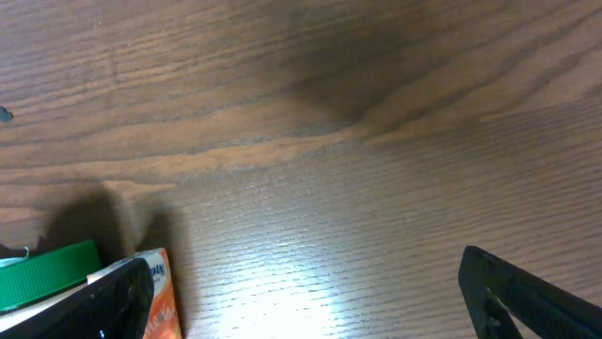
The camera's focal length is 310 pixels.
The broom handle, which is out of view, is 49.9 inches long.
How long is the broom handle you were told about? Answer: 49.9 inches
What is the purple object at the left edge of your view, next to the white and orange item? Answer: It's green, not purple; I can't tell exactly what it is.
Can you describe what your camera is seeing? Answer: A brown wood-grain surface fills most of the view, with a green object and a white and orange item at the lower left and dark gripper fingers at the bottom edges.
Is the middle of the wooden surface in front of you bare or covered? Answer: The middle of the wooden surface is bare.
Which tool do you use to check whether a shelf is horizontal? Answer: A spirit level
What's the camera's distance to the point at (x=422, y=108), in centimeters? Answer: 21
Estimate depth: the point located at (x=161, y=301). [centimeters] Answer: 20
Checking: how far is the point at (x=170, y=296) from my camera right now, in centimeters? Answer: 22
